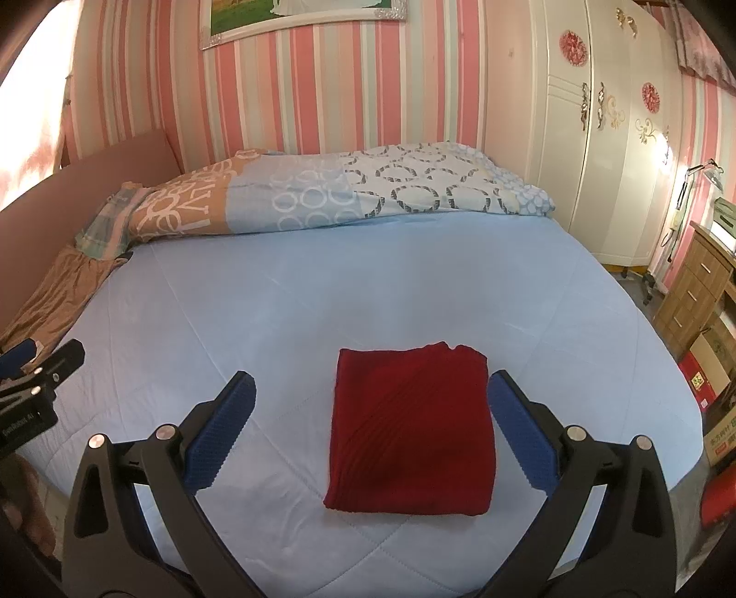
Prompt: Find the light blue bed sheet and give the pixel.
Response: (368, 285)

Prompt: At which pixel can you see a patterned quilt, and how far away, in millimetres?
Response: (331, 193), 926 millimetres

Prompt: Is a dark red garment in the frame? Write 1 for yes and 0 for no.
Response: 1

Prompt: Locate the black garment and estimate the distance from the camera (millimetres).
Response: There isn't a black garment in this view.

